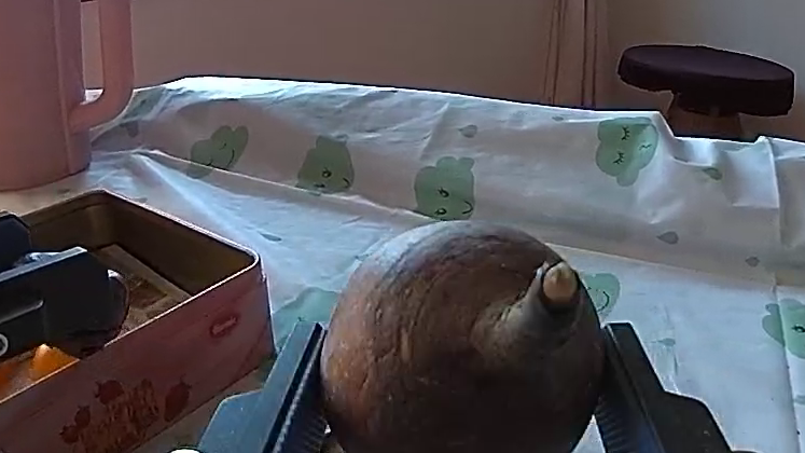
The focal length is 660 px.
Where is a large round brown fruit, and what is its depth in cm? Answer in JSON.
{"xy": [463, 351], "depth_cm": 9.1}
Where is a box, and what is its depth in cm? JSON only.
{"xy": [51, 434], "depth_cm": 18.6}
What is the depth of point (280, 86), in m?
0.539
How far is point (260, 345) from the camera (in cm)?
28.2
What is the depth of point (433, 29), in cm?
197.5
